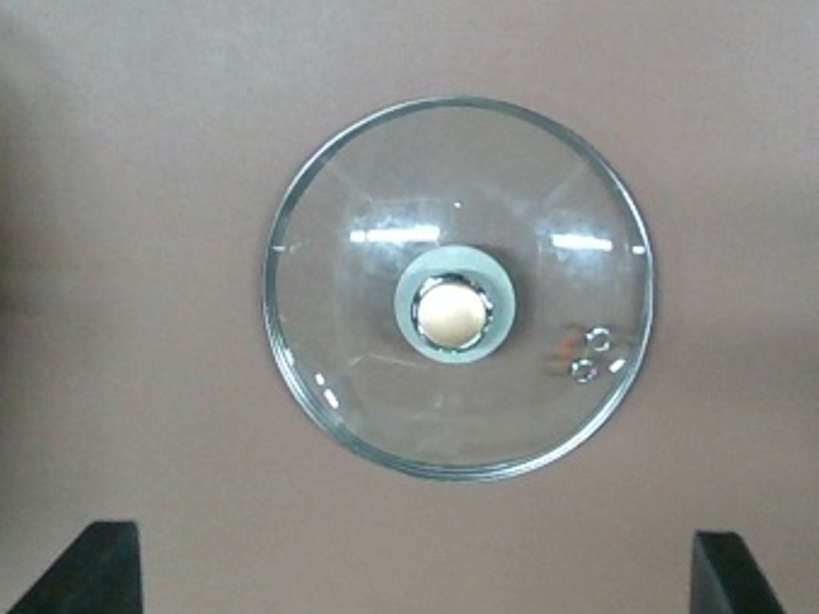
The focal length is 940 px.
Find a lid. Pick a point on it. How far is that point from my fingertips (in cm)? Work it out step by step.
Where the fingertips would meet: at (417, 582), depth ≈ 16.4 cm
Lid: at (455, 286), depth ≈ 52.2 cm
Forward = object depth − fingertip depth = 52.2 − 16.4 = 35.8 cm
Right of the fingertips ≈ -0.1 cm
Down from the fingertips ≈ -3.0 cm
Distance = √(forward² + right² + down²) = √(35.8² + (-0.1)² + (-3.0)²) = 35.9 cm
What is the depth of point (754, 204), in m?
0.565
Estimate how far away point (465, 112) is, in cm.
56.5
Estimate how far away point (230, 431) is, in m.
0.599
